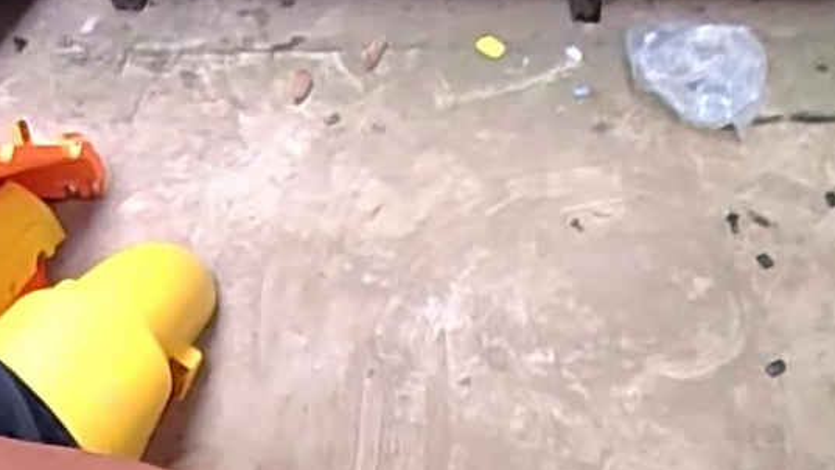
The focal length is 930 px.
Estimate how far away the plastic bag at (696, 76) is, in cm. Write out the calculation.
Opposite edges: (629, 70), (767, 70)
Real size ~ 15.0 cm
Size in the image = 767 - 629 = 138 px
Depth = focal length * real size / size in the image = 930 * 15.0 / 138 = 101.1 cm
